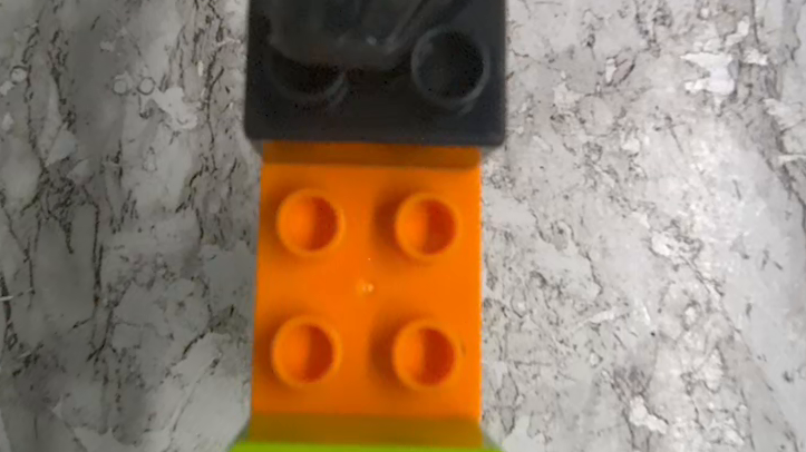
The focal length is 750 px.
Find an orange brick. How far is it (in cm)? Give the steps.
Pixel: (366, 317)
Edges: (258, 278), (480, 283)
Size in the image = √((480 − 258)² + (283 − 278)²) = 222 px
Actual size ≈ 2.8 cm
Distance from the camera = focal length × actual size ÷ size in the image = 750 × 2.8 ÷ 222 = 9.5 cm
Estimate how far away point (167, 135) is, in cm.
22.4
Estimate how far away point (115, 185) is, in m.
0.22
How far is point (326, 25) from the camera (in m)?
0.08
